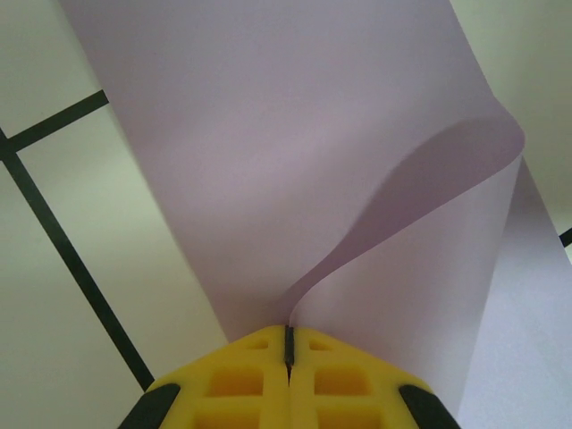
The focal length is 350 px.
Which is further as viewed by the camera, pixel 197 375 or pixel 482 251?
pixel 482 251

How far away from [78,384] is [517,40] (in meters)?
0.156

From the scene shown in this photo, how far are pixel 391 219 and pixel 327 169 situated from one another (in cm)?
2.3

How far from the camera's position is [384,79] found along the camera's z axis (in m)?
0.100

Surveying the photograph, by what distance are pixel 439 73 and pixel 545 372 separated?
0.303 ft

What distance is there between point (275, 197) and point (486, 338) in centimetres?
7.3

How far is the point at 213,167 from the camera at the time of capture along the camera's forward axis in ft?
0.310

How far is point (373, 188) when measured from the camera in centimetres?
9.8

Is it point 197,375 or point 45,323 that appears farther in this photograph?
point 45,323

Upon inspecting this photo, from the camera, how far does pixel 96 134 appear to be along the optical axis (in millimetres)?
92

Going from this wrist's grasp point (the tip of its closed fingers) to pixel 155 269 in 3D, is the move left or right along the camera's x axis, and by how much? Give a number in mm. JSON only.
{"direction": "left", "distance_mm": 35}

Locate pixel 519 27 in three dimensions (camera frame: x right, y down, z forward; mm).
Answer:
(70, -56, 104)

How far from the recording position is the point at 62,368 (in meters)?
0.090

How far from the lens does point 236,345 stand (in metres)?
0.080

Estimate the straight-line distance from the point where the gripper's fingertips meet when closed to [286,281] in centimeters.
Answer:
1.7

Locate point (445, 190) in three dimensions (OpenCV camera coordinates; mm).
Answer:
(46, -7, 100)

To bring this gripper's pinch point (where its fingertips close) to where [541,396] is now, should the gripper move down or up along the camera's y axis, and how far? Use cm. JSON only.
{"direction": "down", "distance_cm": 1.8}

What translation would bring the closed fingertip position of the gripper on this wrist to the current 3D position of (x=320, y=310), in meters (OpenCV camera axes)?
(0.008, -0.008, 0.003)

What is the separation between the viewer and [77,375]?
0.090 m

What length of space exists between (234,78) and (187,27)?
0.019 metres

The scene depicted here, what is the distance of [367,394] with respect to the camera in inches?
2.59

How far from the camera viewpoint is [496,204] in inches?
4.02

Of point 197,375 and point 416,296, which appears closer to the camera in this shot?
point 197,375

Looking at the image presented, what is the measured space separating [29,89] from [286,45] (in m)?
0.068

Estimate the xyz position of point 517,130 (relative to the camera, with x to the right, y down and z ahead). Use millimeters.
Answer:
(69, -26, 103)
